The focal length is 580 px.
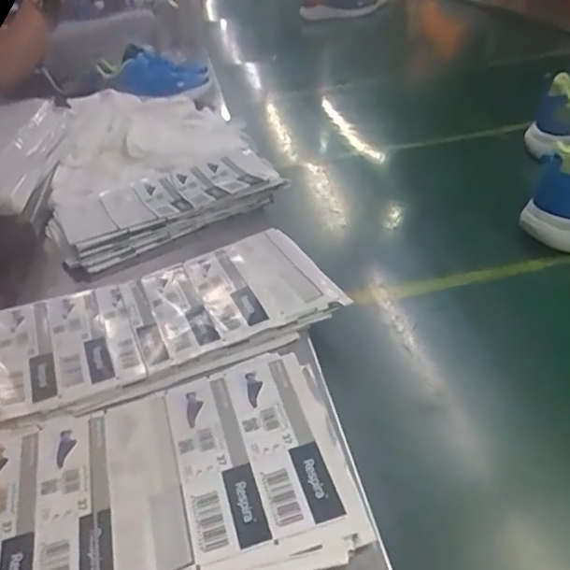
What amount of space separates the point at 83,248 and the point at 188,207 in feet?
0.394

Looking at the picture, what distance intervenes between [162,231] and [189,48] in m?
0.985

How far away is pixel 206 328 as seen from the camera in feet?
1.576

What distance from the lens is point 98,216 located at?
2.268 ft

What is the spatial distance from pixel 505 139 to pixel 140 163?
21.33 inches

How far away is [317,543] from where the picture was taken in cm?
31.3

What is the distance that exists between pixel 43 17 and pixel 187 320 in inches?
31.40

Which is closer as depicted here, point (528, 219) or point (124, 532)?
point (124, 532)

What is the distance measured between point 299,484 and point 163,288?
0.258 metres

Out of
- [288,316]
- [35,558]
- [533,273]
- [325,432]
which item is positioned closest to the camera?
[35,558]

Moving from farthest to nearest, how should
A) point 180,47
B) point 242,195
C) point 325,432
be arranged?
point 180,47, point 242,195, point 325,432

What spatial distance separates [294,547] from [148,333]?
9.18 inches

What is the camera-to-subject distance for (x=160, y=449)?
373mm

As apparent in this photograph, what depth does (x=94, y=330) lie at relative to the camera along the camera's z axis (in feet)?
1.627

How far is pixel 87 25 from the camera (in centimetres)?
110.7

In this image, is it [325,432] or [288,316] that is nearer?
[325,432]

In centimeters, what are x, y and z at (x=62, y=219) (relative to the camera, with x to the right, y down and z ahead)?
(-26.5, -7.8, 69.0)

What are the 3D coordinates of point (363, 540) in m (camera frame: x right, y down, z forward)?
(0.043, 0.142, 0.321)

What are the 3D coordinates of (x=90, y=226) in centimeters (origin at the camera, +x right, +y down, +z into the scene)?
(-22.8, -6.8, 67.7)

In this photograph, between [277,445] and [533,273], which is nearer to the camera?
[277,445]

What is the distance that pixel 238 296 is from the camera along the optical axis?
506 millimetres

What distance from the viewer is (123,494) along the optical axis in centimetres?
35.2

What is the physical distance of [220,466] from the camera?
1.179 feet
